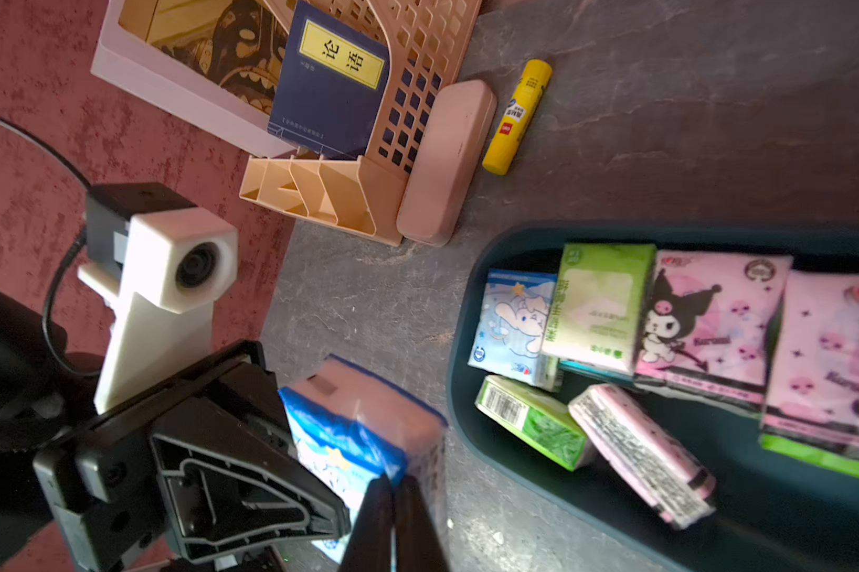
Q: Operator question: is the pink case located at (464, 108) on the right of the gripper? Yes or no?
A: Yes
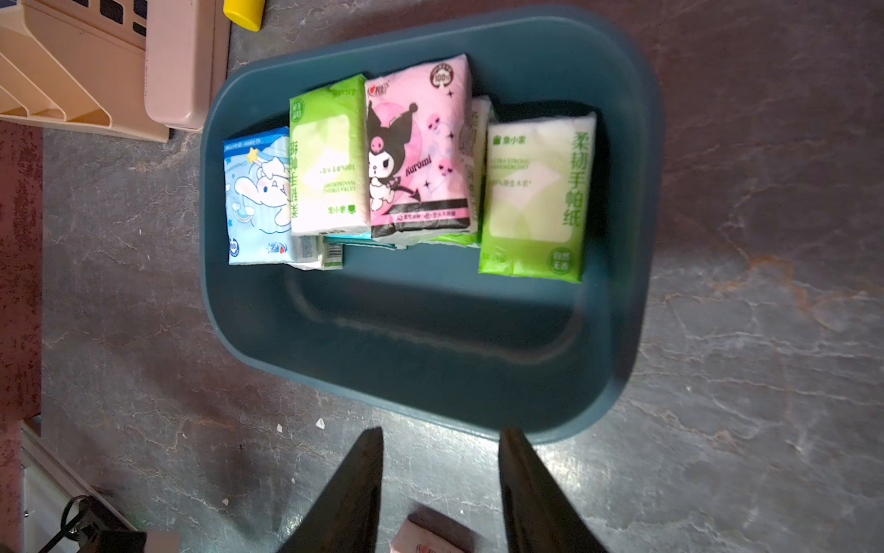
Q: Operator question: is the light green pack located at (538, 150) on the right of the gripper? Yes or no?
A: Yes
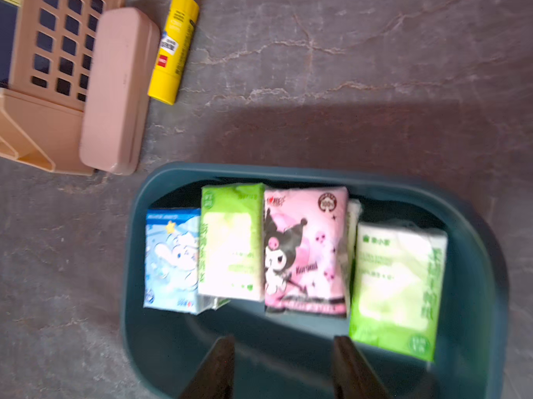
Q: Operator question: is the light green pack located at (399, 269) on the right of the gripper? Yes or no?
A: Yes
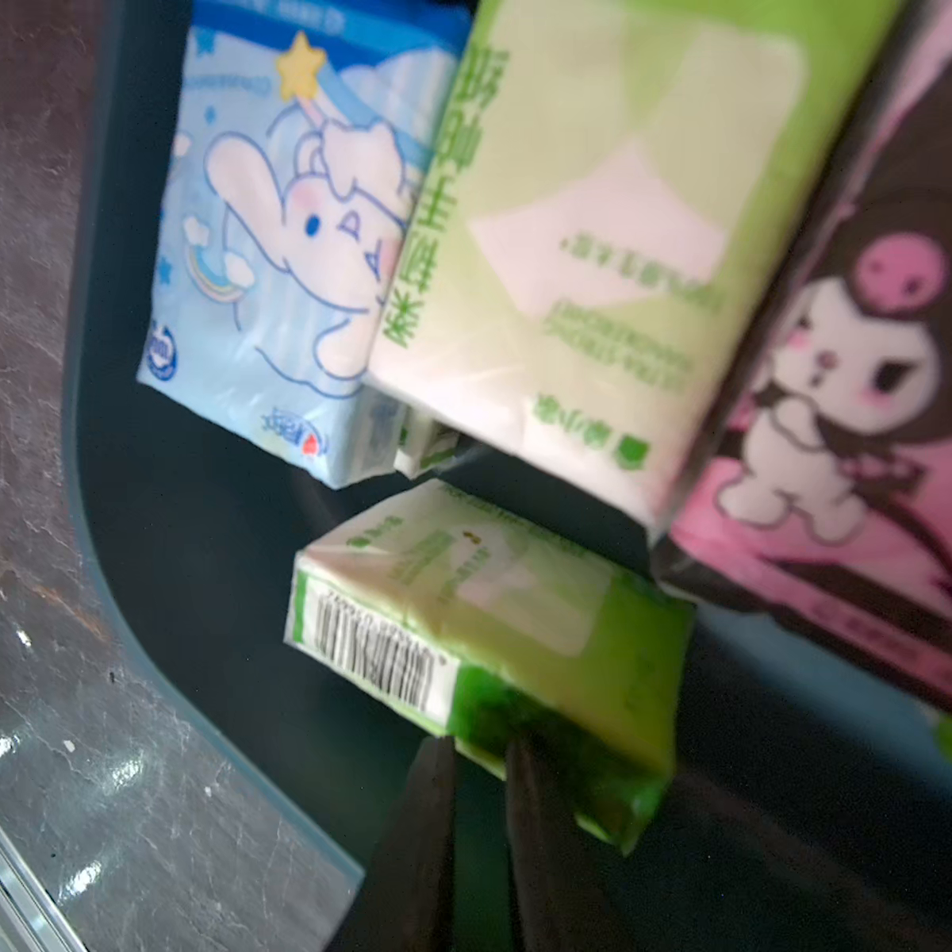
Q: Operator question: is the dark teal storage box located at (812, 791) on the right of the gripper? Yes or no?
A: Yes
